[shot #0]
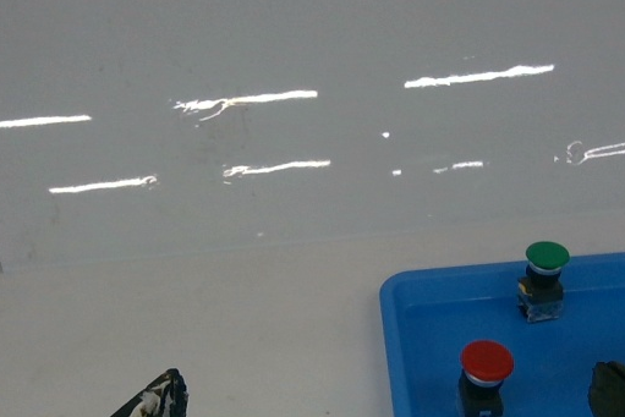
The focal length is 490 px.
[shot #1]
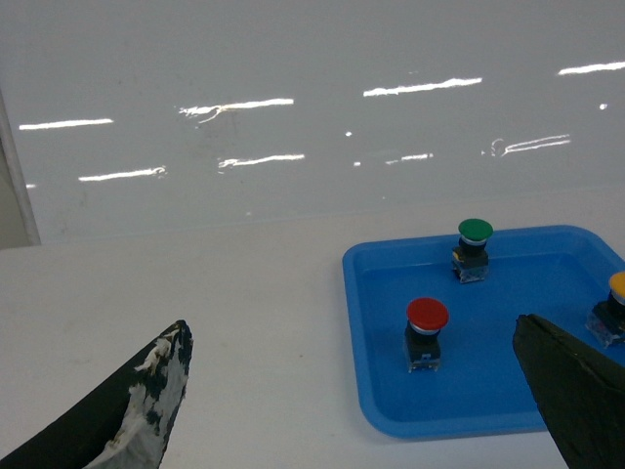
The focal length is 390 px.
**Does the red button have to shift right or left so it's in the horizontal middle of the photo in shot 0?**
left

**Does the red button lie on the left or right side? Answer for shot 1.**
right

